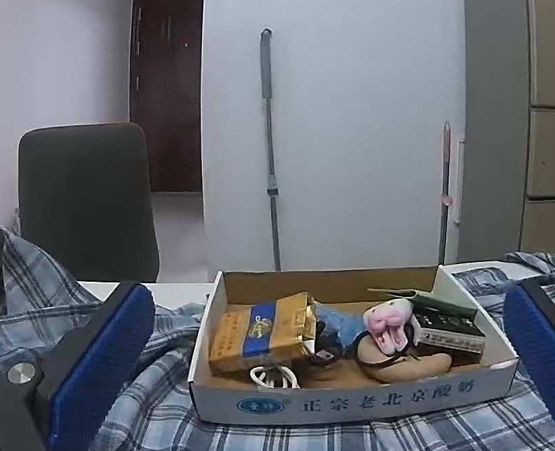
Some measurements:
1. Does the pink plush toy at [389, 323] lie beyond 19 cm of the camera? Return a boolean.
true
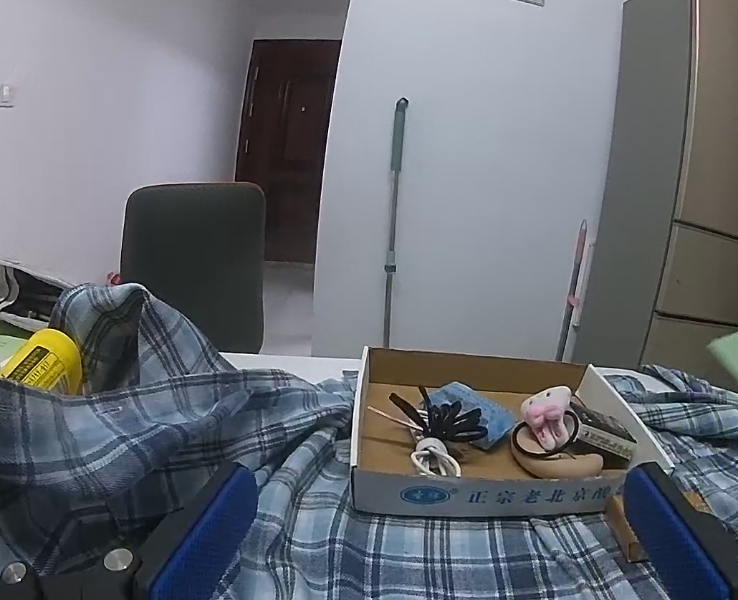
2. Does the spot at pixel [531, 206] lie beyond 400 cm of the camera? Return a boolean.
false
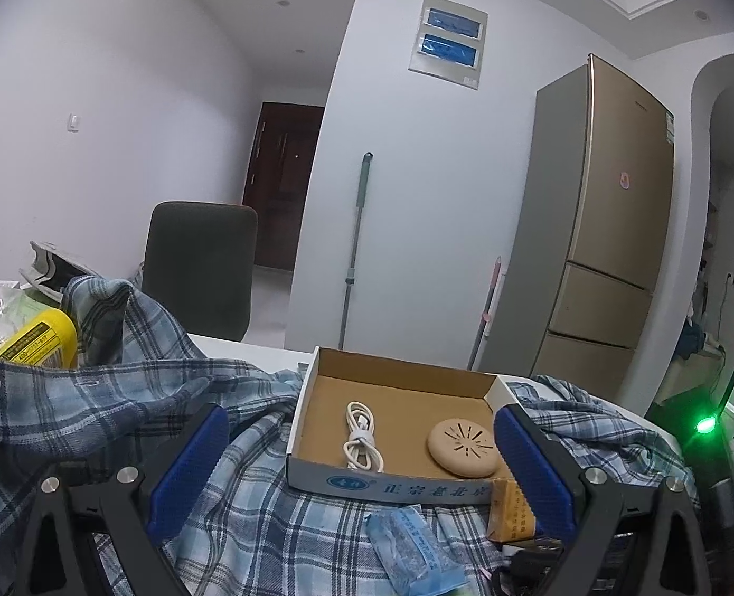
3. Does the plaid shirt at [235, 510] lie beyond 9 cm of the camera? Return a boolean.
true
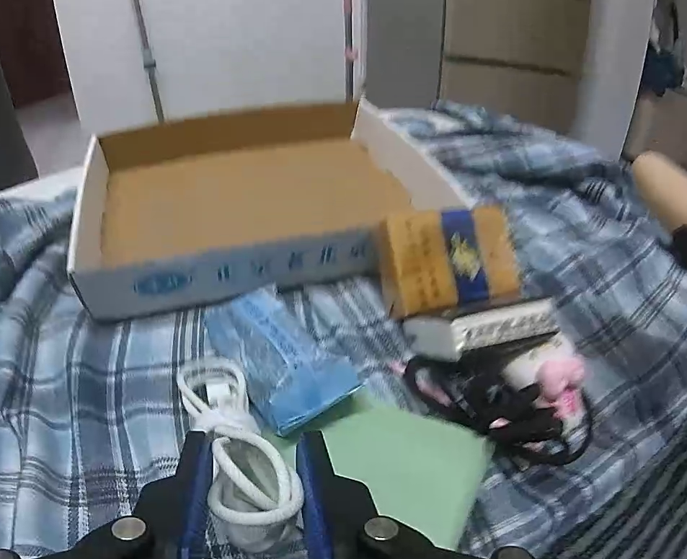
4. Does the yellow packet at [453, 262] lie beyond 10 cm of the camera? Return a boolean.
true
